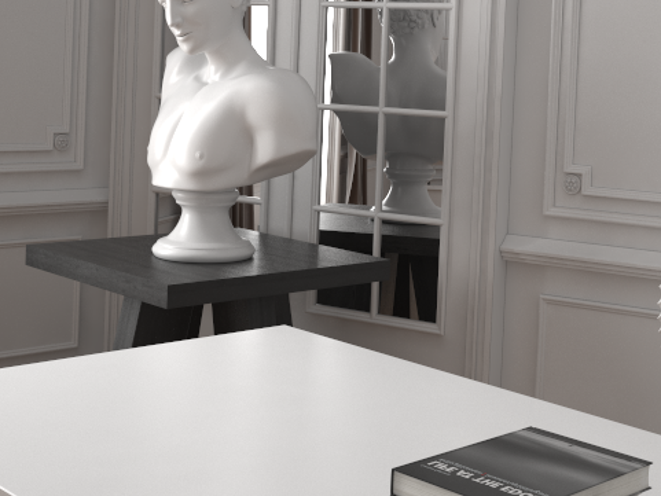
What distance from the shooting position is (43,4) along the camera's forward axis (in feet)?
14.2

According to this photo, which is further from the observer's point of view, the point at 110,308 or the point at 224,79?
the point at 110,308

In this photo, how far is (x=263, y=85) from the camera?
3.32 meters

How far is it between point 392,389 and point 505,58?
1641 millimetres

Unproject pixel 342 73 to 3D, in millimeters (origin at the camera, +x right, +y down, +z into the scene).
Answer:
(38, -562, 3905)

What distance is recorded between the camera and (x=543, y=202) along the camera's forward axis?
3.60m

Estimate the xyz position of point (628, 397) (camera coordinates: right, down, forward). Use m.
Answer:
(0.86, 0.43, 3.52)

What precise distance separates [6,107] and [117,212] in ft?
1.76

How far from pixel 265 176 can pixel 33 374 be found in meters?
1.28

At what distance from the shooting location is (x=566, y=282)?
142 inches

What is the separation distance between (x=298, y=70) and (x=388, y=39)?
0.36 metres

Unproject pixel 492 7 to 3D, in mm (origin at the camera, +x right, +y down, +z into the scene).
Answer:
(481, -715, 3553)

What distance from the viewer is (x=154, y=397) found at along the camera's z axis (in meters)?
2.11

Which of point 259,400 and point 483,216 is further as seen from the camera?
point 483,216

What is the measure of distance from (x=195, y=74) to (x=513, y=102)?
0.95 meters

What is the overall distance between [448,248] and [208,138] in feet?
2.82

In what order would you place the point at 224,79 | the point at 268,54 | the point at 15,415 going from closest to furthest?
1. the point at 15,415
2. the point at 224,79
3. the point at 268,54

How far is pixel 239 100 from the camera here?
131 inches

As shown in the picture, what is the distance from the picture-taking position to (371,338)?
3946mm

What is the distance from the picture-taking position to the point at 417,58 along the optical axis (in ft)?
12.3

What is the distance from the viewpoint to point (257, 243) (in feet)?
12.5

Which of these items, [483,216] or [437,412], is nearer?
[437,412]

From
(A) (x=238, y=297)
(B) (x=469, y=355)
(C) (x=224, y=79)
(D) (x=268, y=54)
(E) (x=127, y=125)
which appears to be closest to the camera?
(A) (x=238, y=297)
